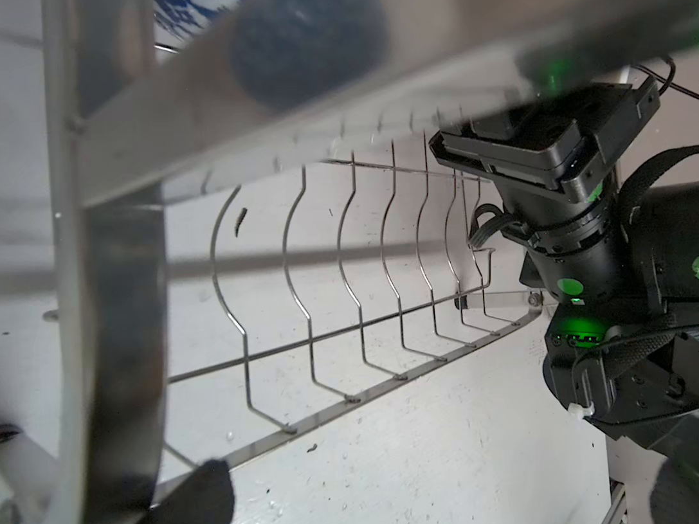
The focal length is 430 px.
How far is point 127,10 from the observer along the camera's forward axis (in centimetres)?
7.8

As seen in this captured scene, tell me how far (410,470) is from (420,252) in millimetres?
159

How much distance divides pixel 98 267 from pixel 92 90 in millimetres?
25

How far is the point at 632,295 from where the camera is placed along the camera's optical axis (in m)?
0.224

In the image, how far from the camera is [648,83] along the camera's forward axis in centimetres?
15.8

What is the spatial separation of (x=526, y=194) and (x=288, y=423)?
0.185m

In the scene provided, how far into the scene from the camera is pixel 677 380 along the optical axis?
223mm

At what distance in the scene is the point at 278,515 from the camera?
268 millimetres

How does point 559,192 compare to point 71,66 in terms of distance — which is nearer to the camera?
point 71,66

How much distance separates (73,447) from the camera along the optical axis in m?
0.081

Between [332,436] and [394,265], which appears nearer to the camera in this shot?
[332,436]

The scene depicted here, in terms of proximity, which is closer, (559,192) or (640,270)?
(559,192)

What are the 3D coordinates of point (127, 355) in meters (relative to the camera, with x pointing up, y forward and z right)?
(-0.013, 0.079, -0.034)

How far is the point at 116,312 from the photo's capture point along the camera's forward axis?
0.077 metres

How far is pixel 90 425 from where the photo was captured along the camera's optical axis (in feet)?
0.257

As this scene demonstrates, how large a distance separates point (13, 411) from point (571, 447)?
0.595m

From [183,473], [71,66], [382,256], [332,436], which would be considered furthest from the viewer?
[382,256]

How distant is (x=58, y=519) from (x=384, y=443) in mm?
264

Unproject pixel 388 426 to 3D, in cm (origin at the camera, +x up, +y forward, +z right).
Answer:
(-11.3, 33.0, 3.3)

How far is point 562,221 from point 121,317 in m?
0.189

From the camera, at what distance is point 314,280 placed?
0.289 m

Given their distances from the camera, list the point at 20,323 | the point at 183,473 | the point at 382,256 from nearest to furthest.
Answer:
the point at 20,323 < the point at 183,473 < the point at 382,256

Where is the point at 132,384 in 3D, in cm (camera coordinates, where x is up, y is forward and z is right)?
(-1.8, 8.0, -3.3)
